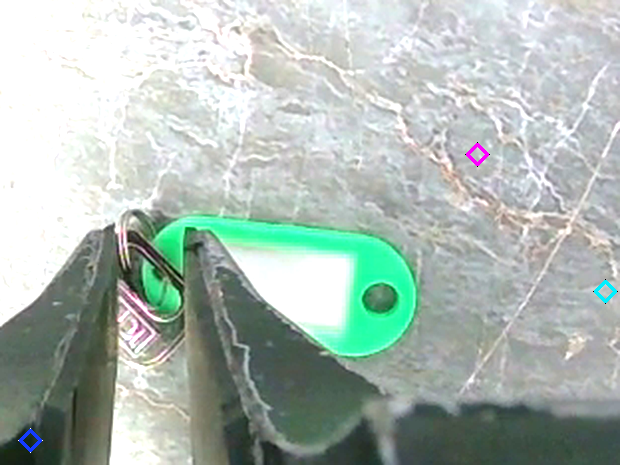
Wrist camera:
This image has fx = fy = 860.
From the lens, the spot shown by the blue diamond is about 0.065 meters away.
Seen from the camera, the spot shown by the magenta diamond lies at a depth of 0.158 meters.
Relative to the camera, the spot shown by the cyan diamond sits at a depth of 0.162 meters.
